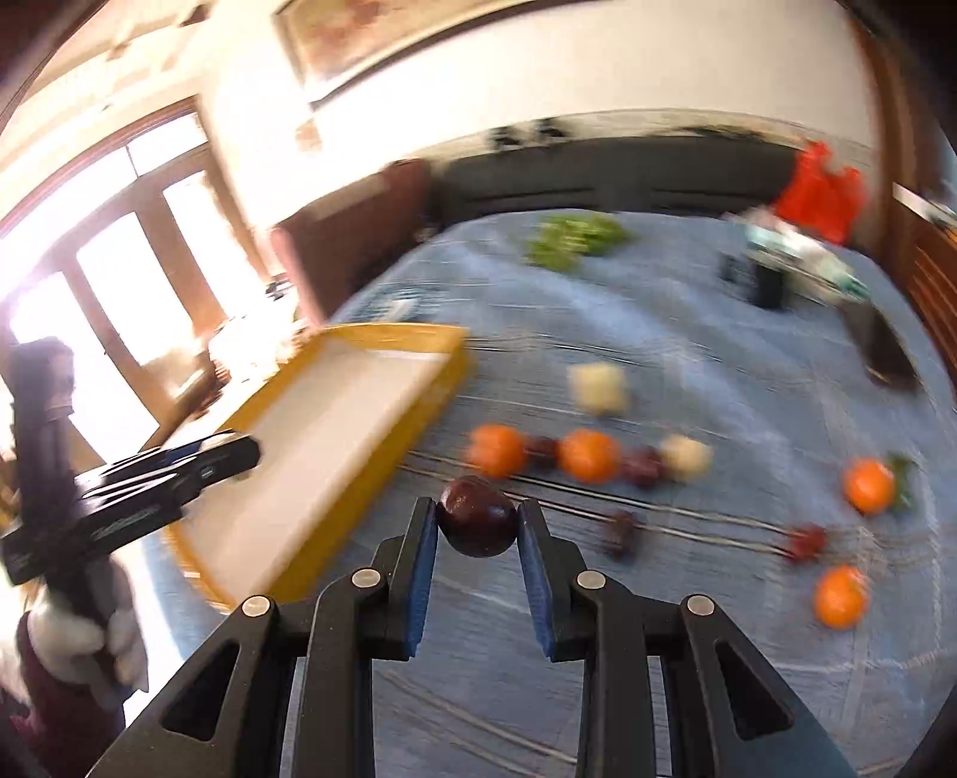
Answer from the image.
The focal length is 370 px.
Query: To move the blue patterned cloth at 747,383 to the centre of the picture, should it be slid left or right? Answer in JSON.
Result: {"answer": "left"}
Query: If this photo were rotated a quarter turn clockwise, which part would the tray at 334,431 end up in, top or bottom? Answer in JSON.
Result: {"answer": "top"}
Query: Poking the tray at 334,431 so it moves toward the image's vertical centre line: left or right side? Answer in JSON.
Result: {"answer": "left"}
